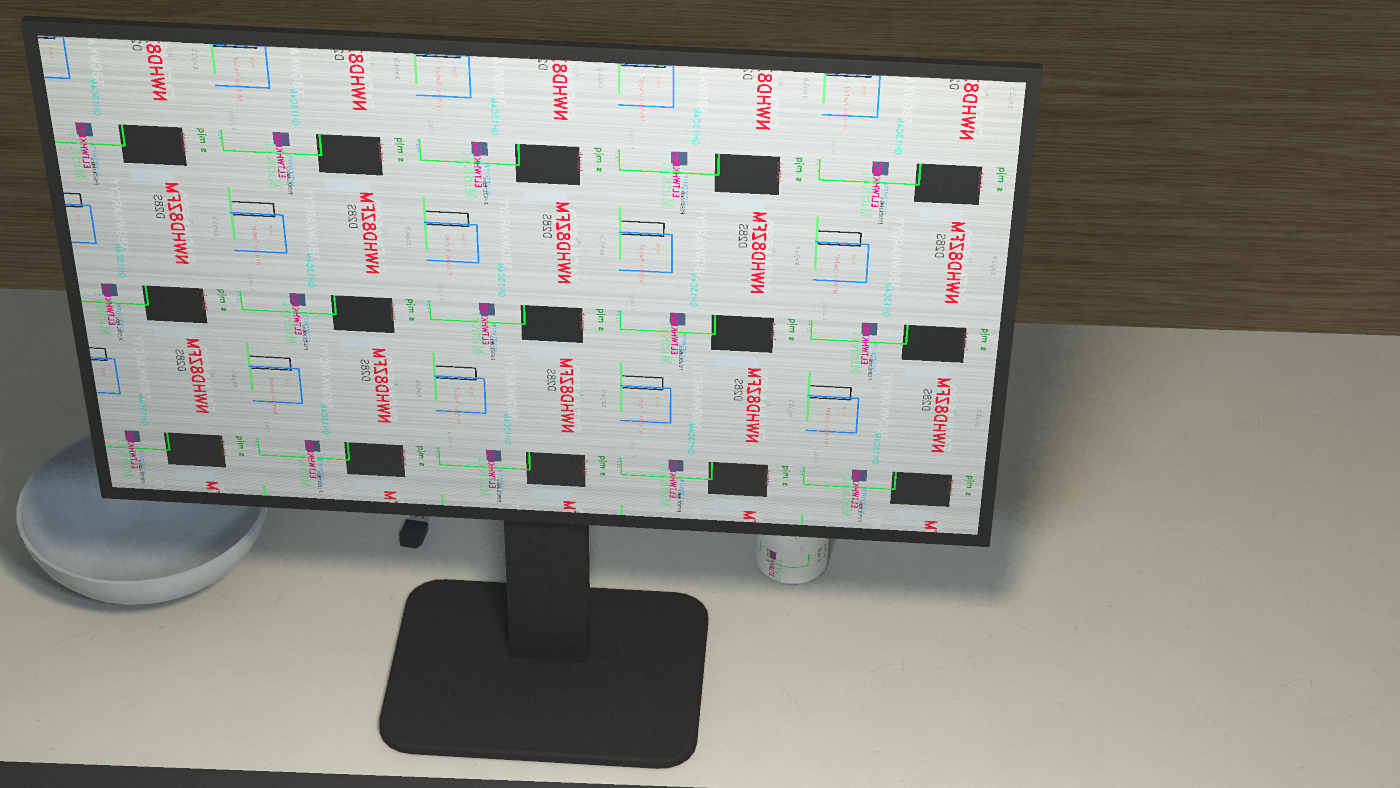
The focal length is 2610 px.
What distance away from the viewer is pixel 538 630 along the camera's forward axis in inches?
72.01

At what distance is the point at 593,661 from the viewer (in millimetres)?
1846

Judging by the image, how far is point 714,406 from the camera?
1680 millimetres

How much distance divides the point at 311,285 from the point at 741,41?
245.6cm

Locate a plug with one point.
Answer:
(414,531)

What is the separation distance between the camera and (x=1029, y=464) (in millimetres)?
2037

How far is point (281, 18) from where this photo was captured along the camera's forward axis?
13.336 feet

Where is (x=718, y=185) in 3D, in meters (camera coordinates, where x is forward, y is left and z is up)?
(1.573, -0.011, 0.126)

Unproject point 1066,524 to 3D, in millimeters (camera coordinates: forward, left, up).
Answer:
(1983, -278, -99)

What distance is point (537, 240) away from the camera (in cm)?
160.8

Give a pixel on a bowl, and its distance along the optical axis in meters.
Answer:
[126,534], 1.953 meters

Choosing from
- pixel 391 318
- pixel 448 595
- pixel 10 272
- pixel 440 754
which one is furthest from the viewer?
pixel 10 272

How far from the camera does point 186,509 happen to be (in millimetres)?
1973

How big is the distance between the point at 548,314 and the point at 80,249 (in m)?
0.296

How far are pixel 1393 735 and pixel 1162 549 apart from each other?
23.3 centimetres

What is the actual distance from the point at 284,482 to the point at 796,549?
384 mm

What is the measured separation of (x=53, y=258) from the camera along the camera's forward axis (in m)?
3.559

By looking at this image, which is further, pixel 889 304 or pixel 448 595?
pixel 448 595

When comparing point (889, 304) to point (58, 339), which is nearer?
point (889, 304)
